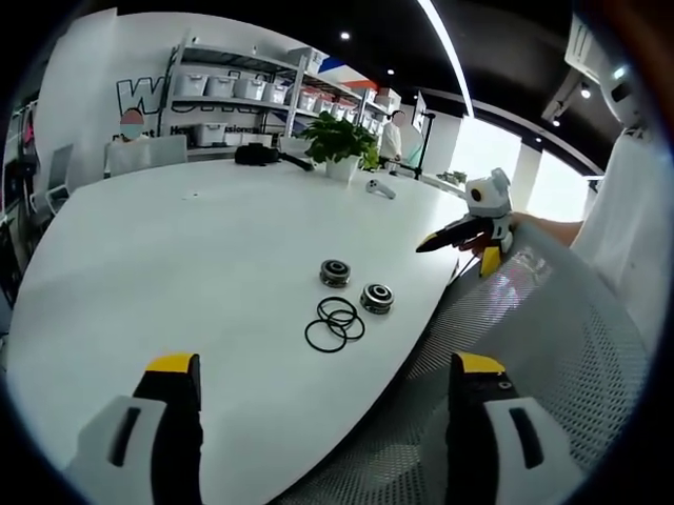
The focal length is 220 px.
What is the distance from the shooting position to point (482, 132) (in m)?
3.902

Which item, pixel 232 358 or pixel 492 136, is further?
pixel 492 136

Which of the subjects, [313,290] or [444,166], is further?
[444,166]

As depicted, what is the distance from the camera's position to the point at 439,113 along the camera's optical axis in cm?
440.2

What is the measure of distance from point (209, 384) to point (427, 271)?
1.246ft

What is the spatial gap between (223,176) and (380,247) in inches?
24.70

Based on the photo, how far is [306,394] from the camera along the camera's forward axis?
0.525 feet

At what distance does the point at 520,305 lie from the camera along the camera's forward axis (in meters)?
0.194

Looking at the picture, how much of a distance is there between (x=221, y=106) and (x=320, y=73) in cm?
190.9

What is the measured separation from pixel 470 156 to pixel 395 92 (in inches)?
94.53

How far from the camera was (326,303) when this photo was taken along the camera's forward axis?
26.5 cm

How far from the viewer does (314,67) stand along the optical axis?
214.2 cm

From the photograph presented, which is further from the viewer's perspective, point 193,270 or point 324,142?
point 324,142

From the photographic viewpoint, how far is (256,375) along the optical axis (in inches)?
6.47

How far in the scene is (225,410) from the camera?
0.418 ft

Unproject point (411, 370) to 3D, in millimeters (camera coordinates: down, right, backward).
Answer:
(132, 90, -219)

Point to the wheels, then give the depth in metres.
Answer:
(375, 297), 0.264 metres

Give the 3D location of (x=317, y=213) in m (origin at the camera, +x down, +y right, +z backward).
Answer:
(-0.104, -0.036, -0.530)
